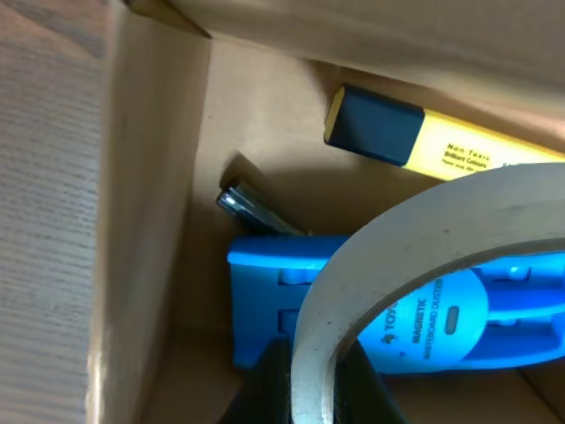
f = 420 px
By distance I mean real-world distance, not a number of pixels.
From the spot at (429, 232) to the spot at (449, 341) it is 10.1 cm.
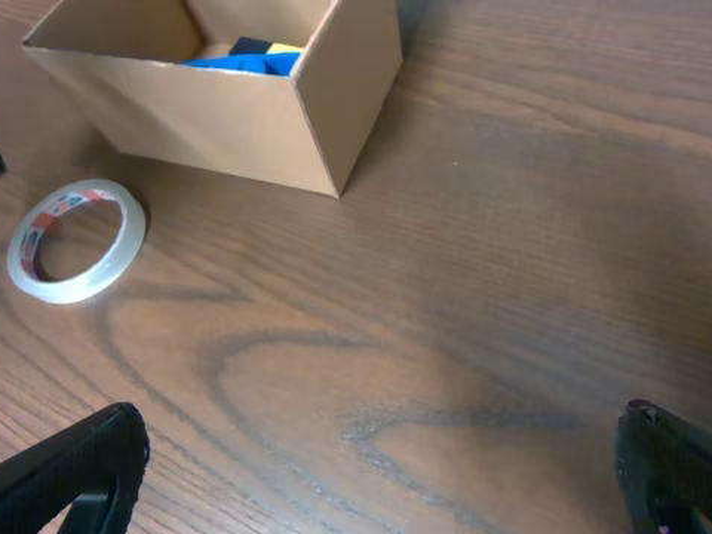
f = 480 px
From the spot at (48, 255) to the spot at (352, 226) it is 22.0 cm.
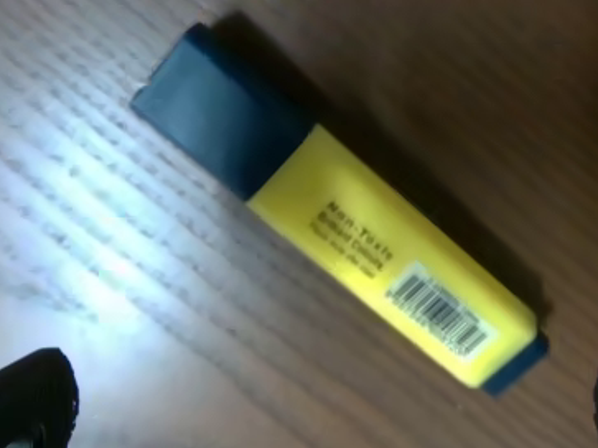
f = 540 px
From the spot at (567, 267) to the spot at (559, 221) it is 1.4 cm.
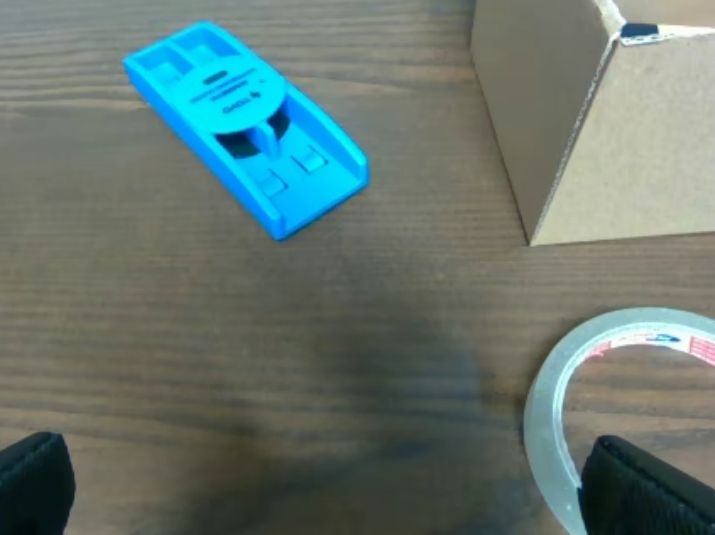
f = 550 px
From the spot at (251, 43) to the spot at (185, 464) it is 23.8 cm.
